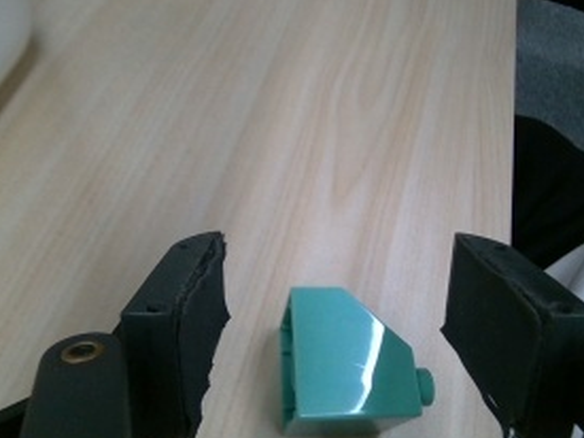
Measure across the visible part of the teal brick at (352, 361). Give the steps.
Actual span ≈ 3.2 cm
Edge pixels: (281, 361), (413, 361)
Span in pixels = 413 - 281 = 132 px
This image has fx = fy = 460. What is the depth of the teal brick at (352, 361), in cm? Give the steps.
Depth = focal length * actual span / span in pixels = 460 * 3.2 / 132 = 11.2 cm
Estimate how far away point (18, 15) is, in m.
0.157
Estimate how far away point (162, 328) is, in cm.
7.0
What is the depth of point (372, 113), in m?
0.192
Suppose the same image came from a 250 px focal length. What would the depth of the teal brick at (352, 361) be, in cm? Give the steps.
Depth = focal length * actual span / span in pixels = 250 * 3.2 / 132 = 6.1 cm
